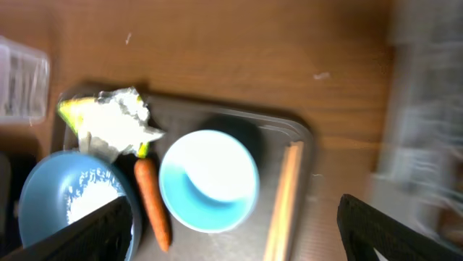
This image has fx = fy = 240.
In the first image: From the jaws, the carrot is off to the left as seen in the photo.
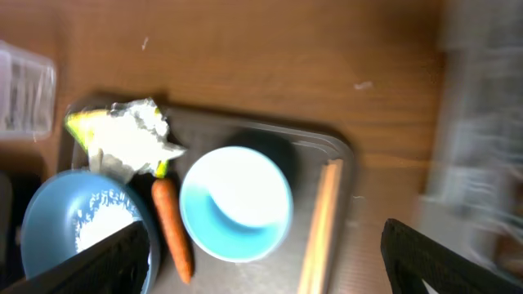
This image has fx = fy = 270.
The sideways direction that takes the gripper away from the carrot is right.
